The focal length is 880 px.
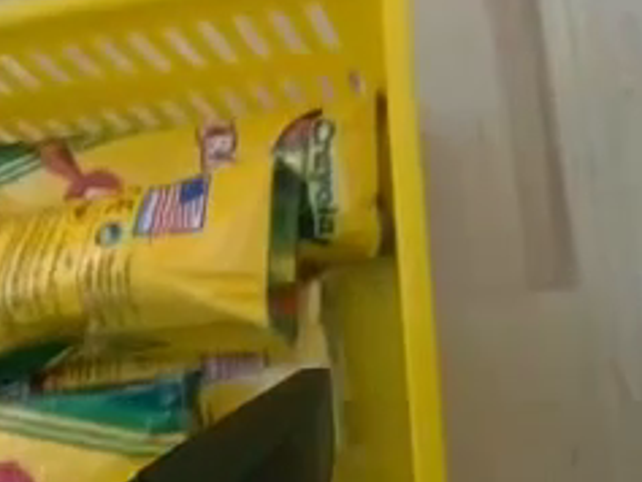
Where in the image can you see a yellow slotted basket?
(380, 239)

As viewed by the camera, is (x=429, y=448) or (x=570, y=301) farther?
(x=570, y=301)

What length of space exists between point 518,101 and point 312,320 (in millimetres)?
71

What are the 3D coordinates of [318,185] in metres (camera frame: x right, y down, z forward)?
(0.000, -0.011, 0.178)

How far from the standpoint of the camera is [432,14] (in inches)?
8.03

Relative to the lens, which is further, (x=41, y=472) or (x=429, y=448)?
(x=41, y=472)

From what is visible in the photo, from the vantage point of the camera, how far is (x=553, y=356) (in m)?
0.182

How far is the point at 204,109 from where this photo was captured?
19.3 cm

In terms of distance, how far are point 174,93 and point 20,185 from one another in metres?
0.043

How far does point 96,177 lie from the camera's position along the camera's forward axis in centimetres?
19.4

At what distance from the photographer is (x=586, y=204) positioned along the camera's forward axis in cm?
18.5

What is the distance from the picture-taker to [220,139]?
0.187m

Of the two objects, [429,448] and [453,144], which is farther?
[453,144]

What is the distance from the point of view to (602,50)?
18.9 centimetres

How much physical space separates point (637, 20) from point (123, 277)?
12.2 cm

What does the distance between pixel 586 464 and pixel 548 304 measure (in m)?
0.034

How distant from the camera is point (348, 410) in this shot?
0.629 ft

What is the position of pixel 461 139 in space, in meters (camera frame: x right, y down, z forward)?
(0.032, -0.023, 0.197)
